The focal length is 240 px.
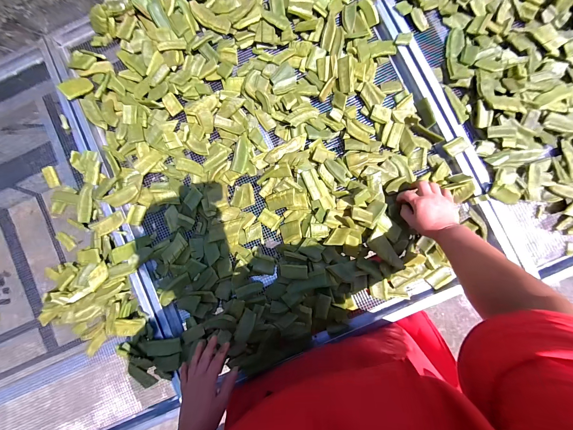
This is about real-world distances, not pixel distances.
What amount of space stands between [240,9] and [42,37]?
0.42 metres

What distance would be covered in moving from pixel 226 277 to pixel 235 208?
0.16 m

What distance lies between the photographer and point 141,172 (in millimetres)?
536

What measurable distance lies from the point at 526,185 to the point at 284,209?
20.06 inches

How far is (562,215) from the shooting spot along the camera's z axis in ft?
1.64

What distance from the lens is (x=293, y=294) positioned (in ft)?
1.71

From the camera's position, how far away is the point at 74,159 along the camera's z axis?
0.53 meters

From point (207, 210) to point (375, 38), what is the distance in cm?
54.3

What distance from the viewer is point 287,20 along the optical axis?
545mm

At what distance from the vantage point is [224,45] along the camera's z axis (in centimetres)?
55.1

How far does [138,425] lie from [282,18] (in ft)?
3.00

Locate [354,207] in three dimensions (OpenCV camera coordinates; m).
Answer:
(0.144, -0.015, 0.513)

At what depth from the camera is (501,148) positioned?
520mm

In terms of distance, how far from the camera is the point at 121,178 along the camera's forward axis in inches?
21.47

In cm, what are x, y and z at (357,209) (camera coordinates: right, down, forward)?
(14.9, -1.2, 51.0)

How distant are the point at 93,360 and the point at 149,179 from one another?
0.41 m

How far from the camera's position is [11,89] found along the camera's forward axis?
0.52m

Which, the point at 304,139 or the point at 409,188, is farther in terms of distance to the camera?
the point at 304,139

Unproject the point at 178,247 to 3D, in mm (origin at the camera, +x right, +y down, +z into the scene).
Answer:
(-241, 73, 544)
